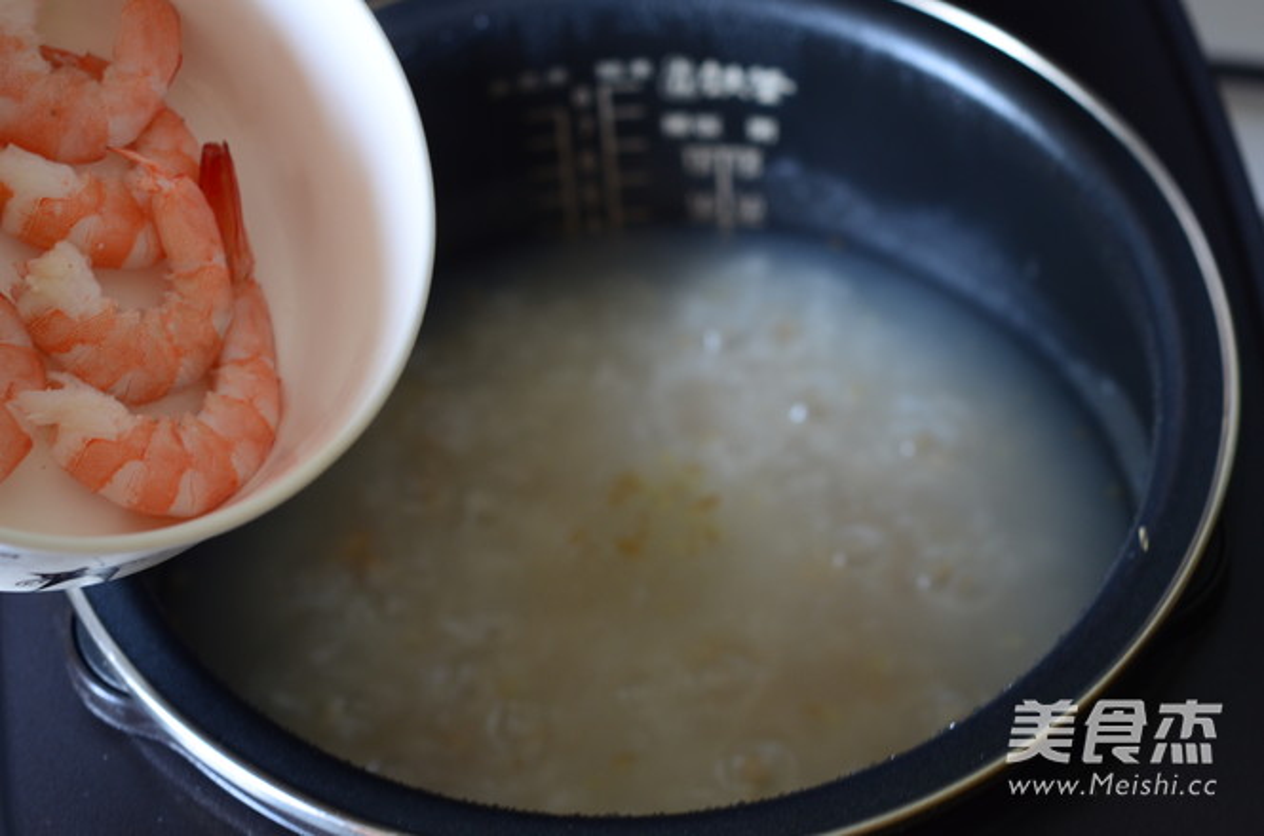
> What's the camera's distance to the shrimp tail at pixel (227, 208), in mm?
approximately 327mm
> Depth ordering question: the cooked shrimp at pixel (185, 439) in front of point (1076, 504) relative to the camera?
yes
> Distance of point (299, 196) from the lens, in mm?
approximately 344mm
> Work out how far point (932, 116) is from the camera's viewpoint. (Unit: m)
approximately 0.425m
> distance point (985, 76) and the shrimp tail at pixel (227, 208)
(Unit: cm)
approximately 16.1cm
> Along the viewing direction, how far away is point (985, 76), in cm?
approximately 41.2cm
